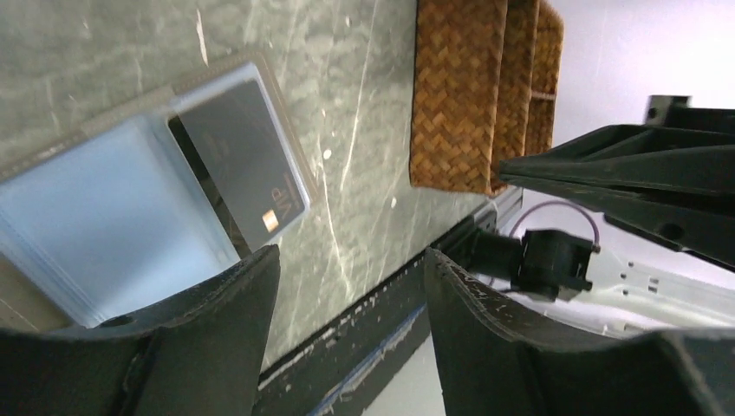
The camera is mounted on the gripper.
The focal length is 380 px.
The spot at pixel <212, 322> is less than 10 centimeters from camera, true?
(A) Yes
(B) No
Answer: (A)
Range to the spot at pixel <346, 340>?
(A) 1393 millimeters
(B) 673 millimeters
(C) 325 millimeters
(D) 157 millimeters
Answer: (C)
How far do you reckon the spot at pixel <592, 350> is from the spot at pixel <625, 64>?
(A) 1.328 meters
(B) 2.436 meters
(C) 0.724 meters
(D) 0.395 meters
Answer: (C)
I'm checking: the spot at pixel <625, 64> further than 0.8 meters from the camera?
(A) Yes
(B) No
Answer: (B)
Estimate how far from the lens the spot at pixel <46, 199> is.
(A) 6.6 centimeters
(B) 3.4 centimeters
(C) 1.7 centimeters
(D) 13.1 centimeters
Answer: (D)
